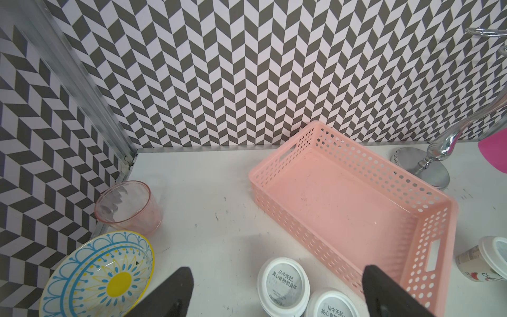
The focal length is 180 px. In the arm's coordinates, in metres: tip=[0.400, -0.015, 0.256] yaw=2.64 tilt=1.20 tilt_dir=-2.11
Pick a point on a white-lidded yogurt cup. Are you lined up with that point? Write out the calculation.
White-lidded yogurt cup: at (282, 279)
Spot straight below the gripper: (250, 312)
Error right in the image: about 0.041 m
Error up in the image: about 0.029 m
Image right, in the arm's axes = (cos(yaw), sin(yaw)) = (cos(2.64), sin(2.64)) = (-0.877, 0.481)
Image up, in the arm's axes = (-sin(yaw), cos(yaw)) = (-0.481, -0.877)
Move = error right * image right + error up * image up = 0.041 * (-0.877, 0.481) + 0.029 * (-0.481, -0.877) = (-0.050, -0.006) m
Goal = tip + move = (0.400, -0.015) + (-0.050, -0.006) = (0.350, -0.021) m
Length of the move = sqrt((-0.050)^2 + (-0.006)^2) = 0.050 m
Lined up (within 0.02 m)? 0.050 >= 0.02, so no
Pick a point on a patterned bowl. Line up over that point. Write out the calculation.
Patterned bowl: at (97, 284)
Spot straight below the gripper: (250, 312)
Error right in the image: about -0.229 m
Error up in the image: about 0.029 m
Image right, in the arm's axes = (cos(yaw), sin(yaw)) = (cos(2.64), sin(2.64)) = (-0.877, 0.481)
Image up, in the arm's axes = (-sin(yaw), cos(yaw)) = (-0.481, -0.877)
Move = error right * image right + error up * image up = -0.229 * (-0.877, 0.481) + 0.029 * (-0.481, -0.877) = (0.187, -0.136) m
Goal = tip + move = (0.400, -0.015) + (0.187, -0.136) = (0.587, -0.151) m
Length of the move = sqrt(0.187^2 + (-0.136)^2) = 0.231 m
Lined up before moving (within 0.02 m)? 0.231 >= 0.02, so no
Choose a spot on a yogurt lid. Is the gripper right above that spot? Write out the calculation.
Yogurt lid: at (330, 303)
Spot straight below the gripper: (250, 312)
Error right in the image: about 0.101 m
Error up in the image: about 0.004 m
Image right, in the arm's axes = (cos(yaw), sin(yaw)) = (cos(2.64), sin(2.64)) = (-0.877, 0.481)
Image up, in the arm's axes = (-sin(yaw), cos(yaw)) = (-0.481, -0.877)
Move = error right * image right + error up * image up = 0.101 * (-0.877, 0.481) + 0.004 * (-0.481, -0.877) = (-0.091, 0.045) m
Goal = tip + move = (0.400, -0.015) + (-0.091, 0.045) = (0.309, 0.030) m
Length of the move = sqrt((-0.091)^2 + 0.045^2) = 0.102 m
Lined up (within 0.02 m)? 0.102 >= 0.02, so no
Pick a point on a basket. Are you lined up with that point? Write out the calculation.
Basket: at (361, 213)
Spot straight below the gripper: (250, 312)
Error right in the image: about 0.247 m
Error up in the image: about 0.172 m
Image right, in the arm's axes = (cos(yaw), sin(yaw)) = (cos(2.64), sin(2.64)) = (-0.877, 0.481)
Image up, in the arm's axes = (-sin(yaw), cos(yaw)) = (-0.481, -0.877)
Move = error right * image right + error up * image up = 0.247 * (-0.877, 0.481) + 0.172 * (-0.481, -0.877) = (-0.299, -0.032) m
Goal = tip + move = (0.400, -0.015) + (-0.299, -0.032) = (0.101, -0.047) m
Length of the move = sqrt((-0.299)^2 + (-0.032)^2) = 0.301 m
Lined up (within 0.02 m)? 0.301 >= 0.02, so no
